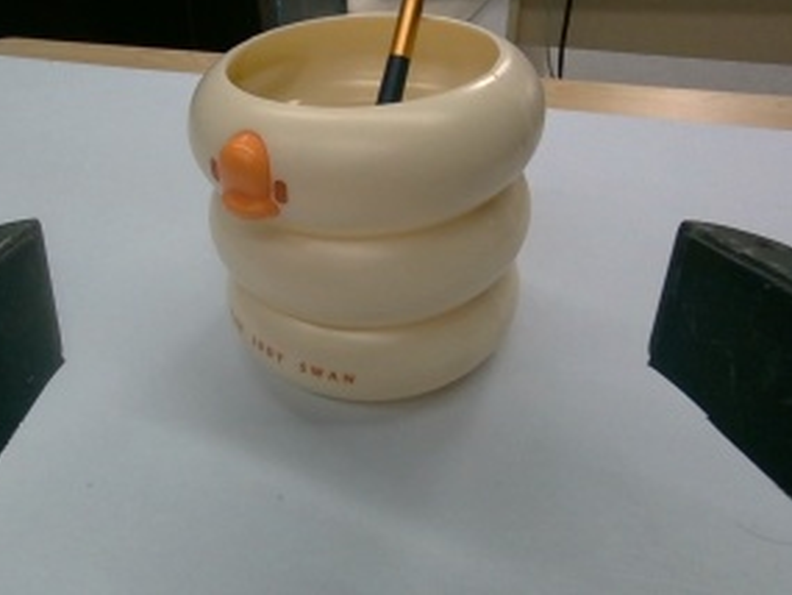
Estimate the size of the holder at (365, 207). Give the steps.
True size: about 12.7 cm
Edge pixels: (366, 15), (366, 401)
Size in the image = 401 - 15 = 386 px
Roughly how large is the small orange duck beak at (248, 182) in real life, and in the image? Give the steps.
True size: about 2.1 cm
Edge pixels: (229, 139), (264, 218)
Size in the image = sqrt((264 - 229)^2 + (218 - 139)^2) = 86 px
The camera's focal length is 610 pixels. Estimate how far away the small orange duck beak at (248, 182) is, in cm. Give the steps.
Depth = focal length * true size / size in the image = 610 * 2.1 / 86 = 14.9 cm
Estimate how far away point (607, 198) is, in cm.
28.1
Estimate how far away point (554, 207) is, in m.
0.28
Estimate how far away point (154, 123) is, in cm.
39.4
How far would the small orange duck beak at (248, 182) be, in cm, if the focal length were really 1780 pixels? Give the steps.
Depth = focal length * true size / size in the image = 1780 * 2.1 / 86 = 43.5 cm
